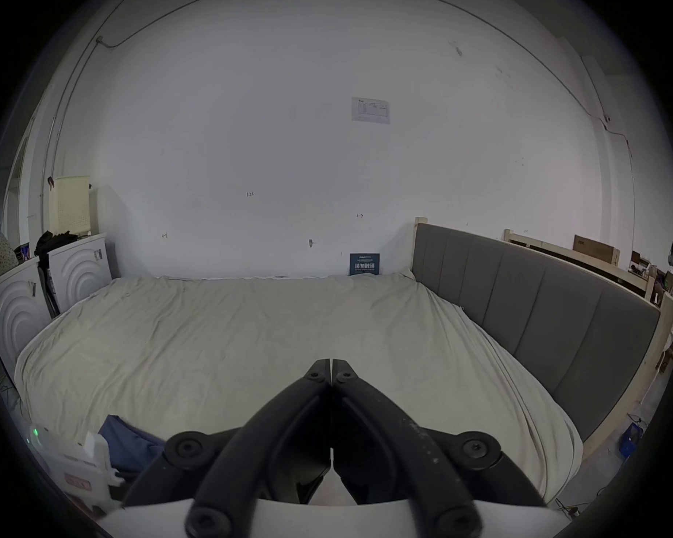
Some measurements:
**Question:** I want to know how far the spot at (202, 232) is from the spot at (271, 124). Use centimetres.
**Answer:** About 73.6 cm.

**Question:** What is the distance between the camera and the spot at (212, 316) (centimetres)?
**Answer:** About 64.4 cm.

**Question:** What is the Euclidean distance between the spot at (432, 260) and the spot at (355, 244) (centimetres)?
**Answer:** About 44.9 cm.

